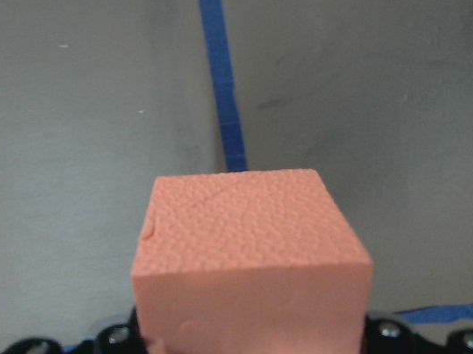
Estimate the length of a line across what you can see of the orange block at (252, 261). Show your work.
Real span ≈ 5.8 cm
Opposite edges: (134, 261), (370, 261)
Apparent span = 370 − 134 = 236 px
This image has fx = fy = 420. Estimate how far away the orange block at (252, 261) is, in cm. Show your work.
Distance = focal length × real span ÷ apparent span = 420 × 5.8 ÷ 236 = 10.3 cm
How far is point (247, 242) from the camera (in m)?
0.109
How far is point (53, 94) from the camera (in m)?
0.193
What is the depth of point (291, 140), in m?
0.195
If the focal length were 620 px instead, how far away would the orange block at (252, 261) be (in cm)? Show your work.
Distance = focal length × real span ÷ apparent span = 620 × 5.8 ÷ 236 = 15.2 cm
